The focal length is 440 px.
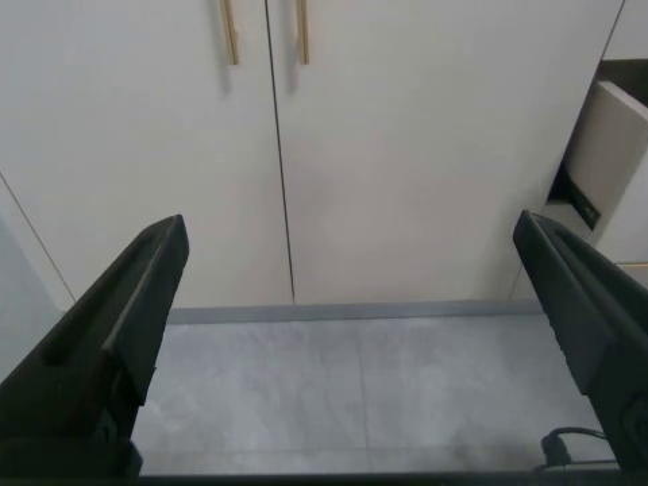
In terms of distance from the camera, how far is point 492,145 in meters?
0.61

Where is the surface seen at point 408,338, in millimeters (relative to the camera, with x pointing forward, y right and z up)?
(907, 174, -196)

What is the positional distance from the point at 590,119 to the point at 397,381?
547 mm

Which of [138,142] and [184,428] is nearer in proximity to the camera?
[138,142]

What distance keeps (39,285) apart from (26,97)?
0.35 meters

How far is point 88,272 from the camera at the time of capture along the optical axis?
74.8cm

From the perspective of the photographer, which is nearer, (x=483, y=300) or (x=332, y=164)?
(x=332, y=164)

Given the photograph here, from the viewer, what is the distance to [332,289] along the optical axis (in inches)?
32.09

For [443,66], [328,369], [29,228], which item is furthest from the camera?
[328,369]

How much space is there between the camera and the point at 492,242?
2.448ft

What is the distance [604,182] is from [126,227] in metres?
0.70

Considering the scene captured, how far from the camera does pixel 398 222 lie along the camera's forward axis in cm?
70.5

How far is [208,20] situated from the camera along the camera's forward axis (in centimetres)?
48.8

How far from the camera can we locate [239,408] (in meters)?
0.81

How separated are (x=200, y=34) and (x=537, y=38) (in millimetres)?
394

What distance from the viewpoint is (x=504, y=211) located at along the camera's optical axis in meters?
0.70

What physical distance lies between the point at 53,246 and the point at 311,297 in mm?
444

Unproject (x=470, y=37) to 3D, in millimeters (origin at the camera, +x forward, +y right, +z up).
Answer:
(512, 171, 241)

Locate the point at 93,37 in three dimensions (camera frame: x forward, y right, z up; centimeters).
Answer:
(49.2, -26.1, 23.4)

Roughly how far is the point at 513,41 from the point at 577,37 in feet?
0.25

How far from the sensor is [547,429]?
0.77m

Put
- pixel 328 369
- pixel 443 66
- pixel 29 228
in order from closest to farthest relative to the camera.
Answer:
pixel 443 66
pixel 29 228
pixel 328 369
